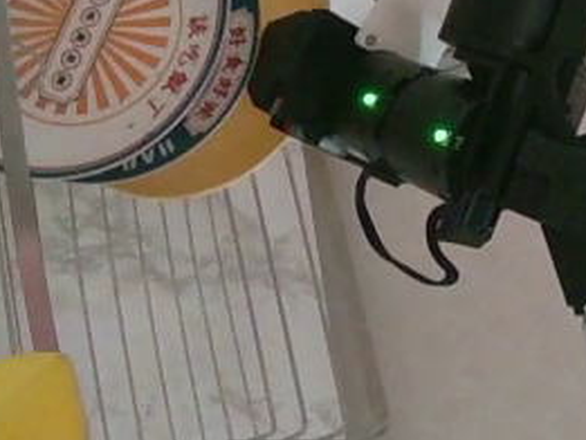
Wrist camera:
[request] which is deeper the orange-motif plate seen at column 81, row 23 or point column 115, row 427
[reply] Point column 115, row 427
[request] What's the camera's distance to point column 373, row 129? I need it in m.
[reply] 0.42 m
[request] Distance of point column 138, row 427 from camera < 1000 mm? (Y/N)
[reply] Y
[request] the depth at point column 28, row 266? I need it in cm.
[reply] 40 cm
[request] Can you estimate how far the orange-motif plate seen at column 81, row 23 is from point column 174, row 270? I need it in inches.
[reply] 9 in
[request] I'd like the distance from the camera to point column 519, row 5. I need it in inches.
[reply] 14 in
